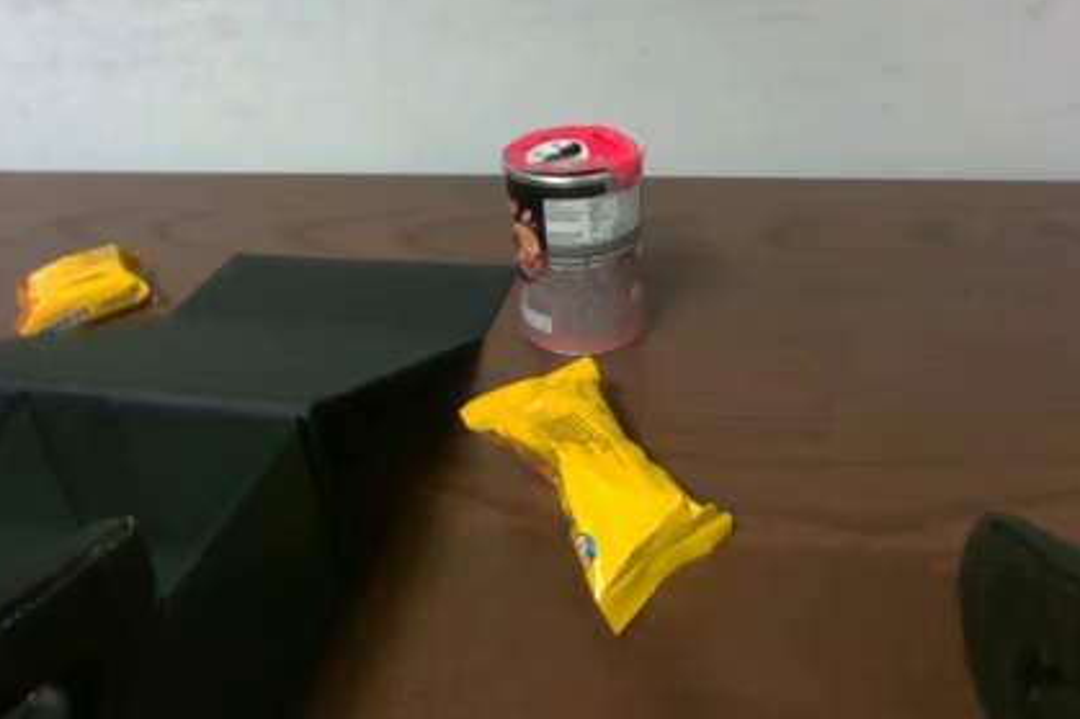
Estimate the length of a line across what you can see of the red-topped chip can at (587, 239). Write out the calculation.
True size ≈ 6.1 cm
Endpoints: (512, 241), (636, 238)
Apparent size = sqrt((636 - 512)^2 + (241 - 238)^2) = 124 px
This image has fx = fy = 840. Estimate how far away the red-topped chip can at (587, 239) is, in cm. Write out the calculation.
Depth = focal length * true size / apparent size = 840 * 6.1 / 124 = 41.3 cm
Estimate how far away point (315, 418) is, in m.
0.281
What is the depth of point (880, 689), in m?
0.260
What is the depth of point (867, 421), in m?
0.368
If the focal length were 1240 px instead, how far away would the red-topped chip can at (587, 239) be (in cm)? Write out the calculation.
Depth = focal length * true size / apparent size = 1240 * 6.1 / 124 = 61.0 cm
